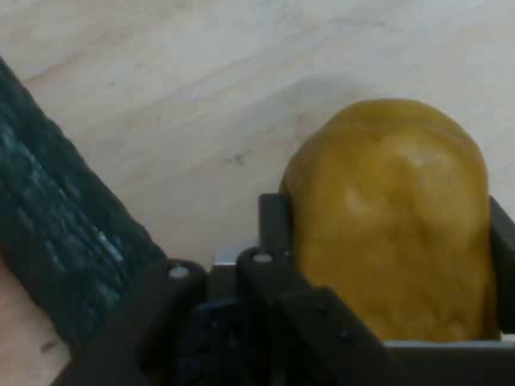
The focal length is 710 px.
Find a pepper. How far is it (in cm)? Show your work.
Position in the image: (387, 187)
Edge pixels: (293, 230), (488, 215)
Size in pixels = √((488 − 293)² + (230 − 215)²) = 196 px
True size ≈ 4.1 cm
Depth = focal length × true size / size in pixels = 710 × 4.1 / 196 = 14.9 cm
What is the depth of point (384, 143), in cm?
15.2
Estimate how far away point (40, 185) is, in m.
0.20
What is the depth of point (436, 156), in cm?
15.1
